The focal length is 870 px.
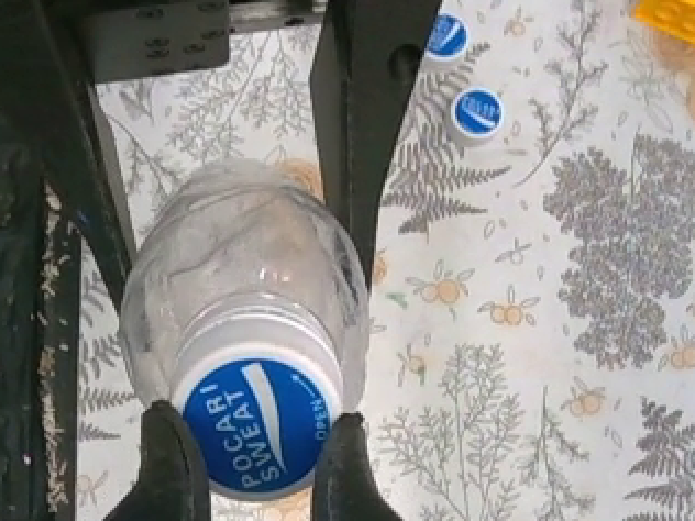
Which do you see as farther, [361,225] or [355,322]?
[361,225]

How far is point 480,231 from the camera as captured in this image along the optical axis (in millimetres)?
476

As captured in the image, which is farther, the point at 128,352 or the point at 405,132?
the point at 405,132

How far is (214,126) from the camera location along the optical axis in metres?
0.479

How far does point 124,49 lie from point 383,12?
78mm

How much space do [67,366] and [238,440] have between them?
35.4cm

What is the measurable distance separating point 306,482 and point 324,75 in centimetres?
13.9

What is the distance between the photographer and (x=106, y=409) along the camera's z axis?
1.442 ft

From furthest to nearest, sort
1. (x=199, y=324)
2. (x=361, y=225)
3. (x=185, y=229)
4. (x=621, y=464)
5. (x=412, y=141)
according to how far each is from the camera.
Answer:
(x=412, y=141) > (x=621, y=464) > (x=361, y=225) > (x=185, y=229) > (x=199, y=324)

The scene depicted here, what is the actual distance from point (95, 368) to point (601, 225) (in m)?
0.281

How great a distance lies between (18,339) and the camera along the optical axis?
45.1 centimetres

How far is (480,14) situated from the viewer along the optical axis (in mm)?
504

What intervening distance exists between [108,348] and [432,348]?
0.171 meters

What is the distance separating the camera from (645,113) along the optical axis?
0.497 metres

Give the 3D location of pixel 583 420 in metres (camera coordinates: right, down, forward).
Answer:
(0.123, 0.084, 0.456)

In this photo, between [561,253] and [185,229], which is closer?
[185,229]

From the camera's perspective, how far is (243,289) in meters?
0.170

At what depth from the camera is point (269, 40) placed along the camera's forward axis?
19.34 inches

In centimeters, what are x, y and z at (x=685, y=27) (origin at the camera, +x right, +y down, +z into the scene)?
(18.4, -12.7, 49.8)

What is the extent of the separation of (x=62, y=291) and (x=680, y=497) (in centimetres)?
34.4

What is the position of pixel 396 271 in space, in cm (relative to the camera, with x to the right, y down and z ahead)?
(2.6, 0.6, 46.7)

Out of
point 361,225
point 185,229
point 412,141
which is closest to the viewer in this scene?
point 185,229

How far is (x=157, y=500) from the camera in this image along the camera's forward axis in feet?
0.327
